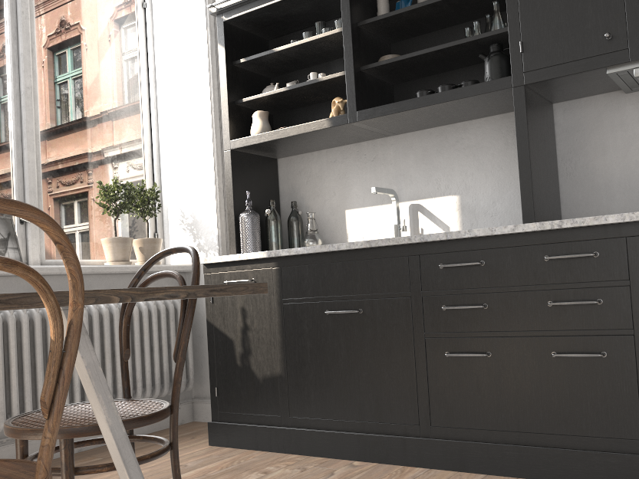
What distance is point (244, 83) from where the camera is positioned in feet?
12.5

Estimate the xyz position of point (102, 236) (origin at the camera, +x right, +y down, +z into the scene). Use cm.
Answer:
(-127, -2, 402)

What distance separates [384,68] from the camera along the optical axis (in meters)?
3.26

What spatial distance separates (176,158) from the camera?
4293 mm

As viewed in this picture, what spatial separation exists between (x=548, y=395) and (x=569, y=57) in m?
1.31

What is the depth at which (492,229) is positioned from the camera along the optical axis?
2576mm

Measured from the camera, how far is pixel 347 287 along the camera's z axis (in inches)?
117

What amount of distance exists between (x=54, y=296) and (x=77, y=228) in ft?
9.57

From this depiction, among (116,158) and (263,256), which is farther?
(116,158)

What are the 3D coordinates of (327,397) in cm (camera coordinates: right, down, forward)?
(4, 71, 303)

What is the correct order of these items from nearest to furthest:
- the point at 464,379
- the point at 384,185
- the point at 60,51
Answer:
the point at 464,379, the point at 384,185, the point at 60,51

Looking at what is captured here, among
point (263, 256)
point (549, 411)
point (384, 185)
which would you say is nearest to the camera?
point (549, 411)

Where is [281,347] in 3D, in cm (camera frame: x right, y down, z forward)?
(-18, 51, 318)

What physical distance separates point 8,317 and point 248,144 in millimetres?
1428

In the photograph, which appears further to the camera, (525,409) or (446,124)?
(446,124)

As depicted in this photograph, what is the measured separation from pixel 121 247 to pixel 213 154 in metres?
0.78

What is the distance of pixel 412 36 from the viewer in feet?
11.4

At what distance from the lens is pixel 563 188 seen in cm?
306

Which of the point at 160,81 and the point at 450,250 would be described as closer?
the point at 450,250

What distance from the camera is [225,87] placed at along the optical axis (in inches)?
146

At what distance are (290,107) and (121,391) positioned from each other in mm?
1785

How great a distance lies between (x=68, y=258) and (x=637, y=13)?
2288 mm

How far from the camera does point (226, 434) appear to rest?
3351 millimetres
